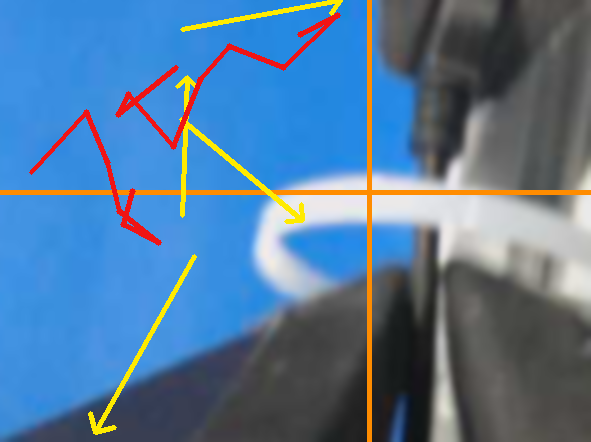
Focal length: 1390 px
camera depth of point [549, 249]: 145 millimetres
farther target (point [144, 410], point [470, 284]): Point [470, 284]
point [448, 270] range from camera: 144 millimetres
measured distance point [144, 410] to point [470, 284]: 46 millimetres
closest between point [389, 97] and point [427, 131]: Point [427, 131]
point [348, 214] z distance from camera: 146 millimetres
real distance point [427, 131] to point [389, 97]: 93 millimetres
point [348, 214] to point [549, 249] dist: 22 millimetres
